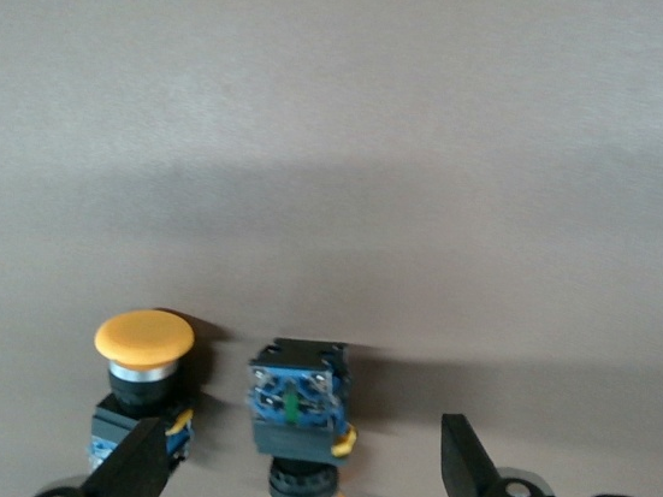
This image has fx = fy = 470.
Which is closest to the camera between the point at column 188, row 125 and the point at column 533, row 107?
The point at column 533, row 107
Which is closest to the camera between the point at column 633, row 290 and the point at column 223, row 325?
The point at column 633, row 290
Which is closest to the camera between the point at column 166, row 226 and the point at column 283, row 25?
The point at column 283, row 25
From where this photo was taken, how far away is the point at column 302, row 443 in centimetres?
18 centimeters
